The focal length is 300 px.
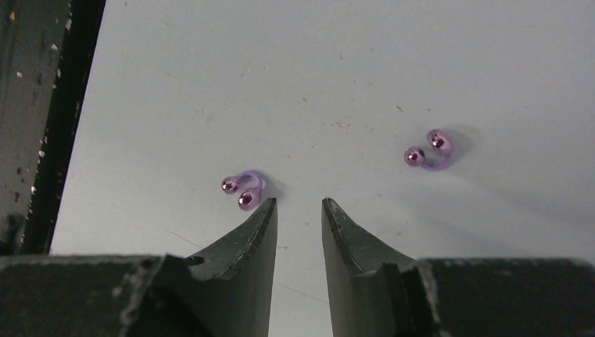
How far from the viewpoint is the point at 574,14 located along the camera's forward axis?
0.563 feet

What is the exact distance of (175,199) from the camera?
9.11 inches

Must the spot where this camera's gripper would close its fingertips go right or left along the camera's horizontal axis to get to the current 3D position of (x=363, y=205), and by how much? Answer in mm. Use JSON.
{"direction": "right", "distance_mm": 44}

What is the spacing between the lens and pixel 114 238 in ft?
0.812

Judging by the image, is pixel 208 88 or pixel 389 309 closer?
pixel 389 309

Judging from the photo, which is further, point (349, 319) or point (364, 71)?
point (364, 71)

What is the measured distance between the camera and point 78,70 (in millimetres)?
228

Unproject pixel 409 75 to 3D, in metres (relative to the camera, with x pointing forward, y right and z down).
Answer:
(0.190, 0.069, -0.060)

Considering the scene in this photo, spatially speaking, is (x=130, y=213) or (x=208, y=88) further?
(x=130, y=213)

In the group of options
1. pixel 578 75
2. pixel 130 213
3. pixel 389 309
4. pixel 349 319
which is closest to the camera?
pixel 389 309

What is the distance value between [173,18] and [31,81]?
0.127m

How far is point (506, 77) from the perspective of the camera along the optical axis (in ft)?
0.598

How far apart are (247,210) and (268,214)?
110mm

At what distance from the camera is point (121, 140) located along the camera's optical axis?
23.0 centimetres

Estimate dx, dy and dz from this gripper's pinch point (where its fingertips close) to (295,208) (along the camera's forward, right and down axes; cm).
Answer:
(6.8, -0.3, 1.1)

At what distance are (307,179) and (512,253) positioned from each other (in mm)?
146

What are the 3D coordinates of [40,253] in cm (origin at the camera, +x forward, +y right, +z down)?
(26.4, -23.0, 7.4)

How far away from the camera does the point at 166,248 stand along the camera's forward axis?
0.241m

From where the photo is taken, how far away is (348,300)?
0.228 ft

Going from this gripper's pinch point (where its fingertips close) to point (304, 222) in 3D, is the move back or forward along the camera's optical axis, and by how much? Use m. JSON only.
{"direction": "forward", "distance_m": 0.069}

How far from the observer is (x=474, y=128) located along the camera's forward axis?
0.190m

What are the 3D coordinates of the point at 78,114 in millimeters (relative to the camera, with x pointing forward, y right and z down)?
(237, -175, -44)

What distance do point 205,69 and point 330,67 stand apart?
0.087 meters

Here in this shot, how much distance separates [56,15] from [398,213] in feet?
0.927

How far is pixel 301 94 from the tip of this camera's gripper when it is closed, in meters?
0.086

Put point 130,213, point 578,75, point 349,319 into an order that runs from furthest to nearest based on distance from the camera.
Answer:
point 130,213 > point 578,75 > point 349,319

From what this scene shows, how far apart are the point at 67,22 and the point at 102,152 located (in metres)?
0.096
